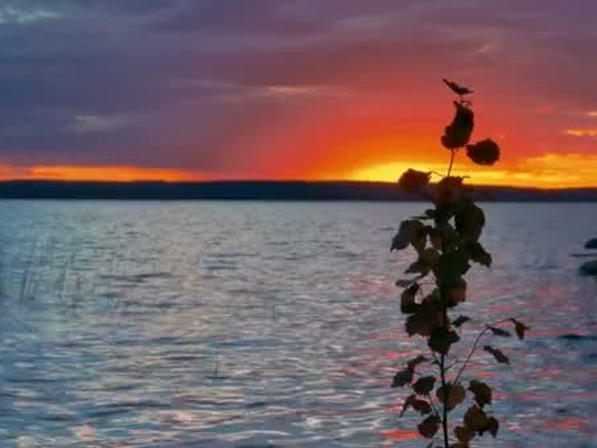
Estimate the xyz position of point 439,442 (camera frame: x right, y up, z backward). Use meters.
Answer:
(1.56, -2.42, -9.45)

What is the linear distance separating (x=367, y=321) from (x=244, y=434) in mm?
10218

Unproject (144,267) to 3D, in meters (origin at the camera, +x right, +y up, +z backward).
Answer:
(-6.76, -1.93, -37.87)

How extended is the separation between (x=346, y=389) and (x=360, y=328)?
6.53 metres

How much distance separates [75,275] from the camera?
3274 cm

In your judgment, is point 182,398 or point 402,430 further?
point 182,398

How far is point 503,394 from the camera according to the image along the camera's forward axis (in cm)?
1155

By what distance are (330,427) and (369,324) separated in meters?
9.27

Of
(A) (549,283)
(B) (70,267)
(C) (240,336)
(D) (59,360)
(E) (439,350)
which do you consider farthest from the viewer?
(B) (70,267)

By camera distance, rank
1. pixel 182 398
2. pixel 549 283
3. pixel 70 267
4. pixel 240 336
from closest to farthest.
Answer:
pixel 182 398 → pixel 240 336 → pixel 549 283 → pixel 70 267

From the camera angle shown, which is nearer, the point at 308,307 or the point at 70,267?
the point at 308,307

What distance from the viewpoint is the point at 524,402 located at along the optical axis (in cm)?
1103

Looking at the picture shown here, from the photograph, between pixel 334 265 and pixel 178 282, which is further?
pixel 334 265

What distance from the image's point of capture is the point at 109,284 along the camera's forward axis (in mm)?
29154

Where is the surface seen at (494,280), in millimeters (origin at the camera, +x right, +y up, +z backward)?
(7074, -2059, -30701)

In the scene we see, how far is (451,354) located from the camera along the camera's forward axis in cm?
1498

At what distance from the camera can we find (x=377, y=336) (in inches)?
680

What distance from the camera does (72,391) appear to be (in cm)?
1203

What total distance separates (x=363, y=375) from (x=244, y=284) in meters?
16.8

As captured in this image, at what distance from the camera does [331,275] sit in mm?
33662

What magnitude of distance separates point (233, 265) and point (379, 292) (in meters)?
14.3

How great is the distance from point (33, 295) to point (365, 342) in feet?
40.4

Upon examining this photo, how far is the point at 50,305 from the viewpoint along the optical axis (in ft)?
75.4
